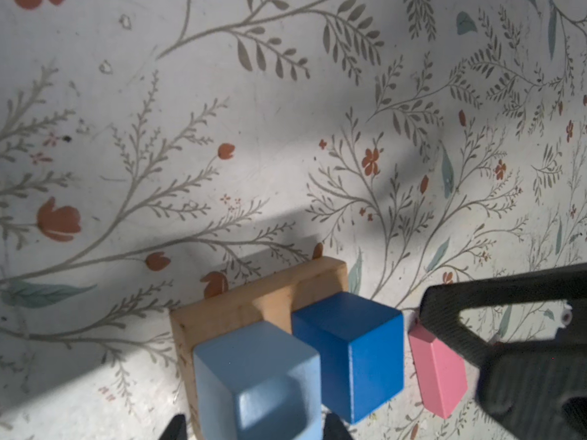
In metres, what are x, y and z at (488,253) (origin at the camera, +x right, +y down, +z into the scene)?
(0.140, 0.024, 0.263)

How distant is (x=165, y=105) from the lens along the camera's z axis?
4.24 inches

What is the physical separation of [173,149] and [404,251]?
0.462ft

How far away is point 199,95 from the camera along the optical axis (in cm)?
11.5

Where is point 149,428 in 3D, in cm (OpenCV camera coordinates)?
(-5.2, 7.0, 11.2)

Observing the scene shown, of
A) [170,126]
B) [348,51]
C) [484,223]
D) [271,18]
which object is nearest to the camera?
[170,126]

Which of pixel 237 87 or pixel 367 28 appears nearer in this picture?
pixel 237 87

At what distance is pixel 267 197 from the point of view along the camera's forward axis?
0.136m

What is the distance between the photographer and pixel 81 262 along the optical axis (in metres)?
0.095

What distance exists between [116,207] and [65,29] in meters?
0.047

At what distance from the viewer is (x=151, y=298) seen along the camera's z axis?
4.30 inches

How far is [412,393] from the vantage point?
22.0 centimetres

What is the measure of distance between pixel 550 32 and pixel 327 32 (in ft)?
0.759

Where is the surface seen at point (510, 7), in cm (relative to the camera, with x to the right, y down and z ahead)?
(13.8, -12.7, 24.4)

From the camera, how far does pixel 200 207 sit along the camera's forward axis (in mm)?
118

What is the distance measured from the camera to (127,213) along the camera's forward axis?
102 mm

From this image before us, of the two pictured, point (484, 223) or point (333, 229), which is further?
point (484, 223)

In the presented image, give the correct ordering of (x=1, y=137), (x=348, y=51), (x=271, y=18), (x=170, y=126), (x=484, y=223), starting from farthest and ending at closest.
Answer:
(x=484, y=223), (x=348, y=51), (x=271, y=18), (x=170, y=126), (x=1, y=137)

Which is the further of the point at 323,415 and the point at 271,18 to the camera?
the point at 323,415

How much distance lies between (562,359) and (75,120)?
0.439ft

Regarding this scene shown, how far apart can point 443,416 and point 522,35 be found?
246mm

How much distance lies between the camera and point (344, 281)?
147mm
